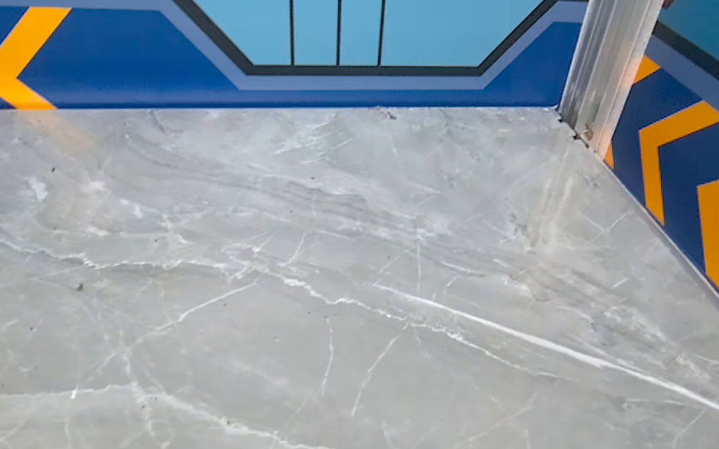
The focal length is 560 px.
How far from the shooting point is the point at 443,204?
36.3 centimetres

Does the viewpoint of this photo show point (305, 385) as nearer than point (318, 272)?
Yes

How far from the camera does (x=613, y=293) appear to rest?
305 millimetres

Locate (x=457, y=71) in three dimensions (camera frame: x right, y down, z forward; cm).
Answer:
(8.7, -12.3, 50.4)

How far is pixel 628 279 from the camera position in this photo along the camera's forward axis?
31.5 cm

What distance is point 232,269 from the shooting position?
0.991 ft

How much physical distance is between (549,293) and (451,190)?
10.3 cm

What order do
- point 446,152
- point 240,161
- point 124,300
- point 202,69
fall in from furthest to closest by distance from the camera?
point 202,69, point 446,152, point 240,161, point 124,300

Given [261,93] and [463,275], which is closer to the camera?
[463,275]

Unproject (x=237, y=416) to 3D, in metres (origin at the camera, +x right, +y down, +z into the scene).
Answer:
(-0.051, 0.076, 0.230)

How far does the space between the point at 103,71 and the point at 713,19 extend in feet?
1.474

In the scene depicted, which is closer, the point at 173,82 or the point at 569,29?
the point at 173,82

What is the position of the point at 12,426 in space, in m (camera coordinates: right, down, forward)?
(-0.138, 0.076, 0.222)

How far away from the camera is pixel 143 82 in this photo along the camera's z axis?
46.6 centimetres

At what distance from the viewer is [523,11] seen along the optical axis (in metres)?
0.486

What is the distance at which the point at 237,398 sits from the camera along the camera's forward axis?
0.237m

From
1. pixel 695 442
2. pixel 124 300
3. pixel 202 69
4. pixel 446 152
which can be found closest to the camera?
pixel 695 442

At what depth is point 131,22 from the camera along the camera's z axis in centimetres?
44.2

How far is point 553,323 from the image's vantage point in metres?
0.284

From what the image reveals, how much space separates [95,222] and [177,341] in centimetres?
10.5

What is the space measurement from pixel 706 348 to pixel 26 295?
34.4cm

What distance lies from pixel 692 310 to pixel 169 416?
0.902 ft

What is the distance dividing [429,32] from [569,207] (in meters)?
0.194
